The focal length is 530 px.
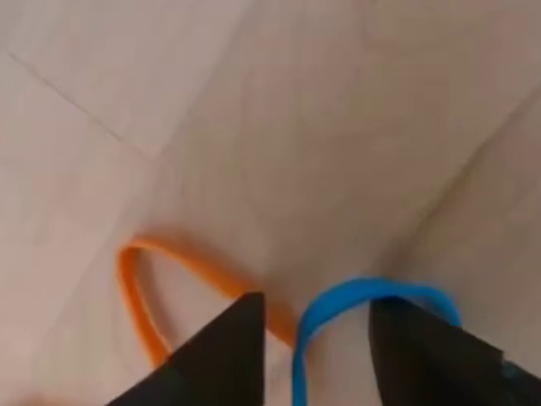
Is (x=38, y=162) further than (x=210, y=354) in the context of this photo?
Yes

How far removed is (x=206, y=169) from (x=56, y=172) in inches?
1.33

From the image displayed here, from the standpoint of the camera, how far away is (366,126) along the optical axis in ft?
0.32

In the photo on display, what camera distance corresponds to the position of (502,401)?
0.06 metres

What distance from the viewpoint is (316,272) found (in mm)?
107

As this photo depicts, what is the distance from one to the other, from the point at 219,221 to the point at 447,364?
53mm

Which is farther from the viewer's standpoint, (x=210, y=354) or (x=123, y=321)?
(x=123, y=321)

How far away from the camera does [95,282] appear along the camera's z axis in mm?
119

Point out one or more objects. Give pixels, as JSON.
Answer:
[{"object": "orange band", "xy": [172, 290]}, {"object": "blue band", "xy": [342, 293]}]

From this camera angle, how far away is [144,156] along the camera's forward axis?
0.352 ft

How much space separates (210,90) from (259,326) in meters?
0.04

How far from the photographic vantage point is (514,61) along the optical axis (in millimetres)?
88

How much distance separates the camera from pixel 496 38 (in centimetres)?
8.7

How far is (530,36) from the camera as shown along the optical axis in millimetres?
86

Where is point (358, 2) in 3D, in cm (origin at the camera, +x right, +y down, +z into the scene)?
(1.5, -3.3, 9.0)

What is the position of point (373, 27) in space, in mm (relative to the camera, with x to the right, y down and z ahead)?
(17, -30, 91)

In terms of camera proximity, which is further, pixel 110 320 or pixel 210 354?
pixel 110 320

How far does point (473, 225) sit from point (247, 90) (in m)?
0.05
